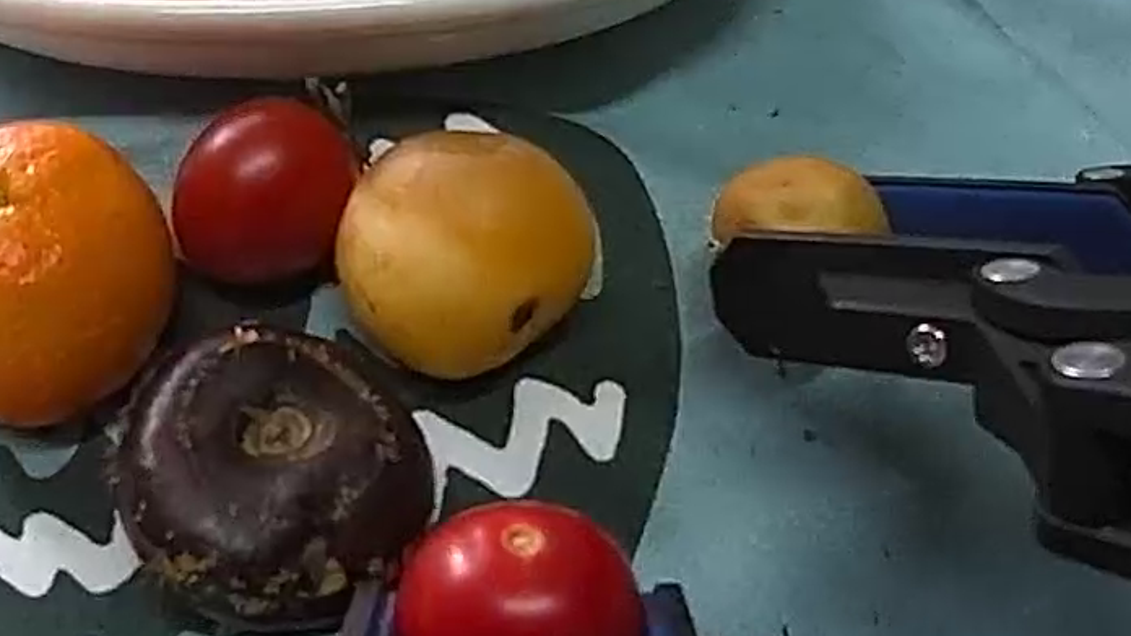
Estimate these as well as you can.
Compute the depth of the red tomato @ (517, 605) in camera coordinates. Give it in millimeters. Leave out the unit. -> 109
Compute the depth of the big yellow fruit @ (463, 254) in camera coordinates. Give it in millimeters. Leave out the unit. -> 139
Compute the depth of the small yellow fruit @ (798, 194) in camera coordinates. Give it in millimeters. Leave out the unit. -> 141
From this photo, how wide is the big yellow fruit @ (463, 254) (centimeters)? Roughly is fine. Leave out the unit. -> 4
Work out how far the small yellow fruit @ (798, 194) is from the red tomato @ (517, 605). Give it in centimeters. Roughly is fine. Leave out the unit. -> 7
